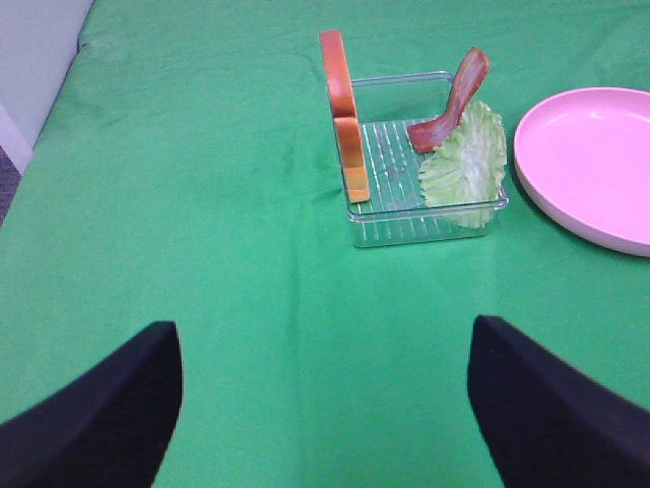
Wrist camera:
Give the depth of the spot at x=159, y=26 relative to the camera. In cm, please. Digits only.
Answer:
70.9
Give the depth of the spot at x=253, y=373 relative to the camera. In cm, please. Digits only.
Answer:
37.3
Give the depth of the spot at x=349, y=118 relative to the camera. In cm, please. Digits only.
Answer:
39.7
